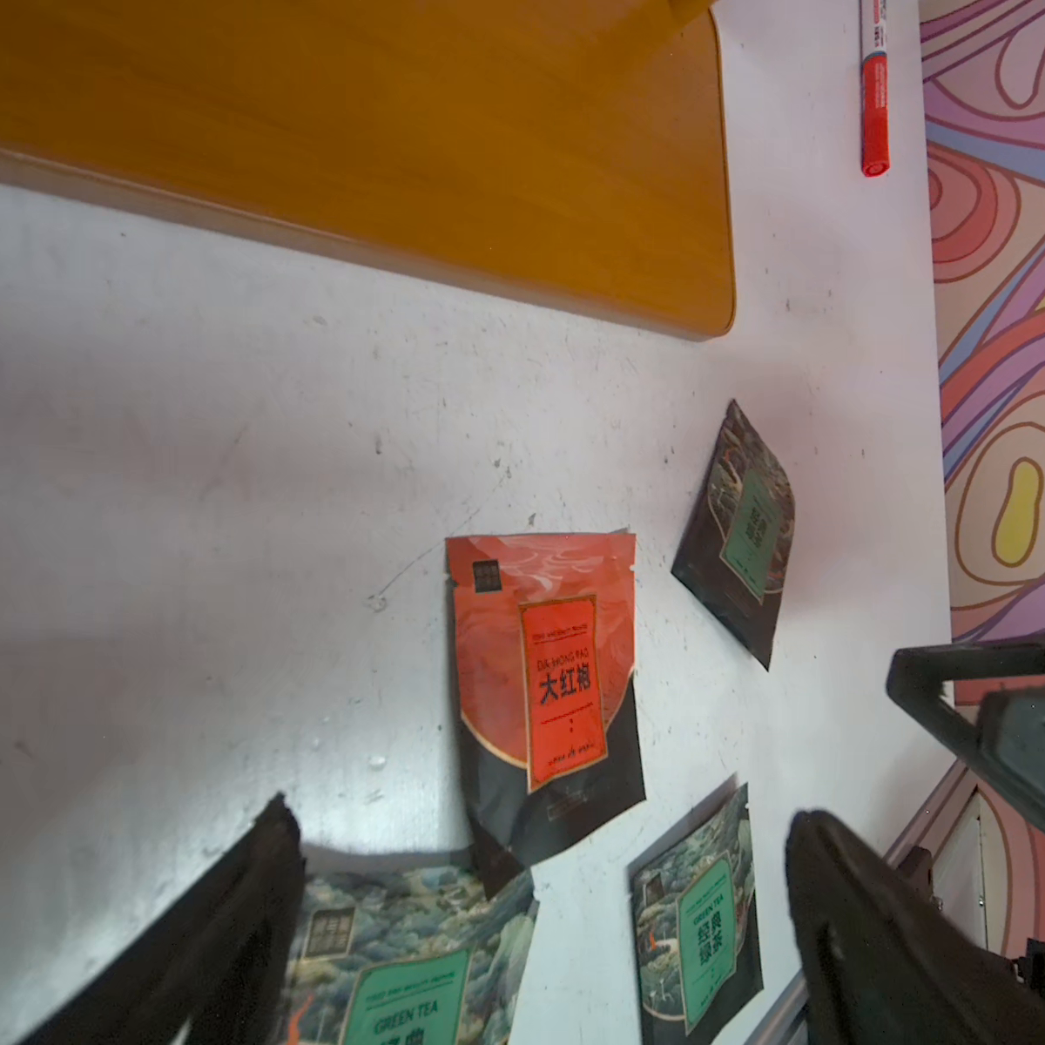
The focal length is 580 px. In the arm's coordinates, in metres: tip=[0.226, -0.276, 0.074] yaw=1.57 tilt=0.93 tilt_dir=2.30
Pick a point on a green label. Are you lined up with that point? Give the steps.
Green label: at (404, 1007)
Going straight down, the gripper lands at: (361, 758)
Offset right in the image: about 0.010 m
Offset up in the image: about -0.054 m
Image right, in the arm's axes = (cos(yaw), sin(yaw)) = (cos(1.57), sin(1.57)) = (0.001, 1.000)
Image up, in the arm's axes = (-sin(yaw), cos(yaw)) = (-1.000, 0.001)
Move = offset right * image right + offset up * image up = 0.010 * (0.001, 1.000) + (-0.054) * (-1.000, 0.001) = (0.054, 0.010) m
Target = tip + move = (0.226, -0.276) + (0.054, 0.010) = (0.280, -0.266) m
Distance to move = sqrt(0.054^2 + 0.010^2) = 0.055 m
Lined up (within 0.02 m)? 0.055 >= 0.02, so no
